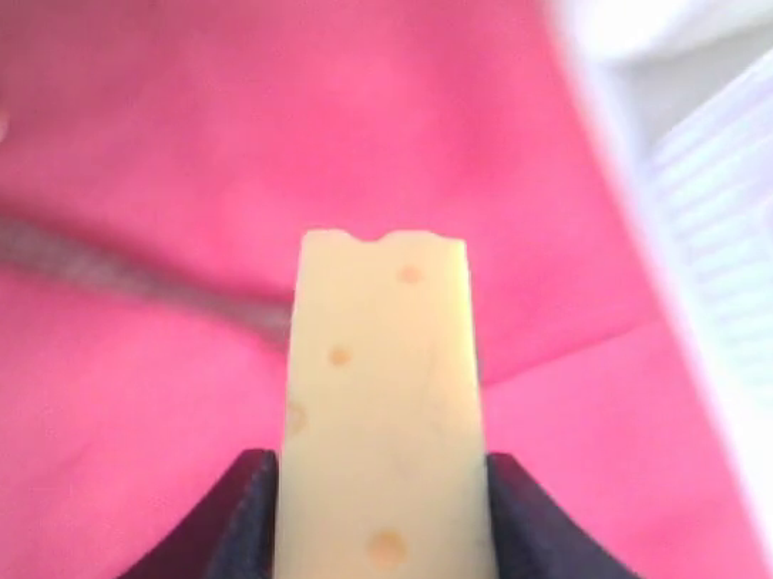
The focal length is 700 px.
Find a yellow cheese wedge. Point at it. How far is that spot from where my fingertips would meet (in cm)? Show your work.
Where the fingertips would meet: at (381, 504), depth: about 12.0 cm
Yellow cheese wedge: at (383, 534), depth: about 10.0 cm
Forward = object depth - fingertip depth = 10.0 - 12.0 = -2.0 cm
Right of the fingertips: about 0.0 cm
Down from the fingertips: about -0.2 cm
Straight-line distance = sqrt(forward^2 + right^2 + down^2) = sqrt((-2.0)^2 + 0.0^2 + (-0.2)^2) = 2.0 cm
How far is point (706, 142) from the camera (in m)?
0.242
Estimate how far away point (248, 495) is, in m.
0.097
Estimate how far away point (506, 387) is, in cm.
24.7
